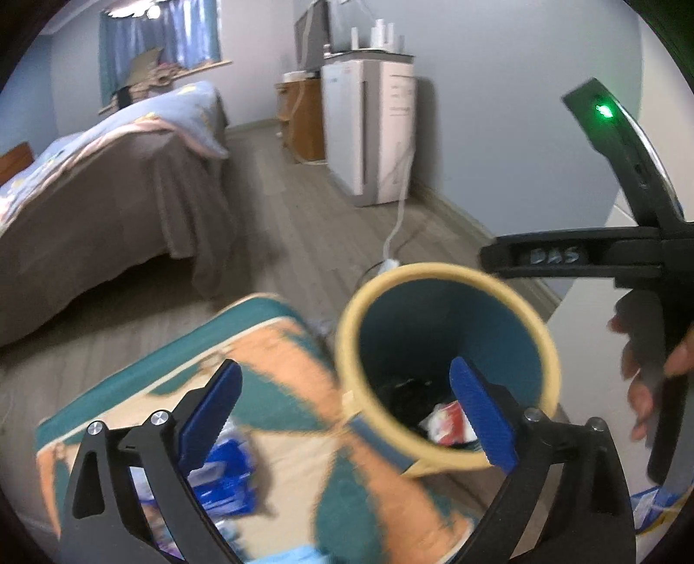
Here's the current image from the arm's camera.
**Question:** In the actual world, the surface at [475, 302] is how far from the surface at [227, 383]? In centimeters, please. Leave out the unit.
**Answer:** 33.8

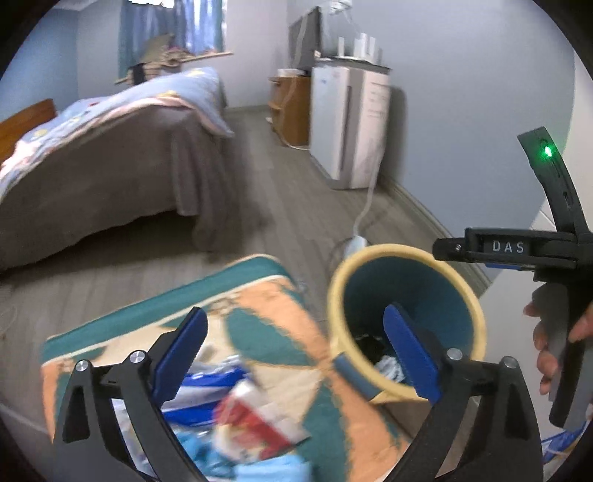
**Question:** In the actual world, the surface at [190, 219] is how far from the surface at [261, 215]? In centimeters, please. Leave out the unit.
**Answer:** 29.6

